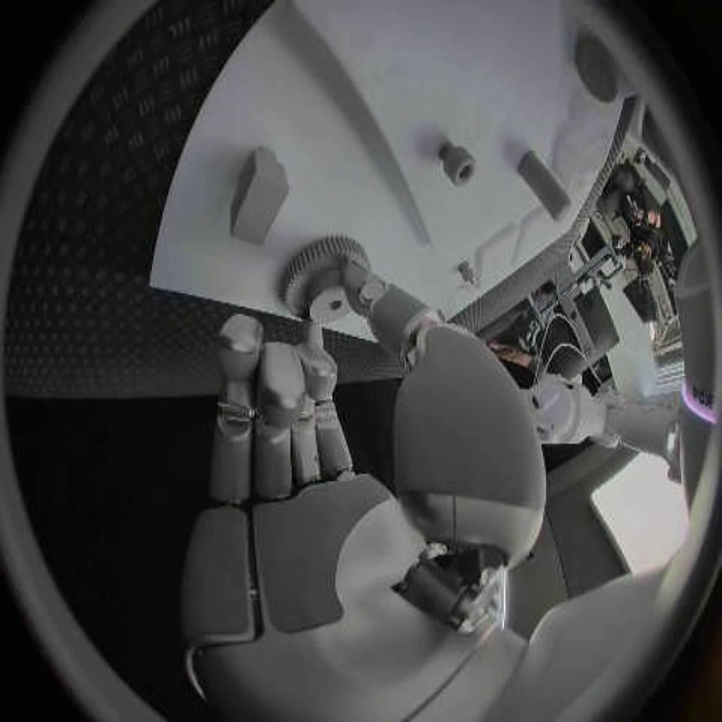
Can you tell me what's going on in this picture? A grey robotic hand reaches toward a pale work surface holding several grey parts, with its thumb and a finger at a toothed gear and some equipment in the background.
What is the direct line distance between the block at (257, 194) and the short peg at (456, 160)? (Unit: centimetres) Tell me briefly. distance from the block at (257, 194) to the short peg at (456, 160) is roughly 8.1 centimeters
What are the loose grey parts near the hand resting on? They are resting on a pale, flat work surface.
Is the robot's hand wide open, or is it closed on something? It is partly closed, with the thumb and a finger pinching at a part.
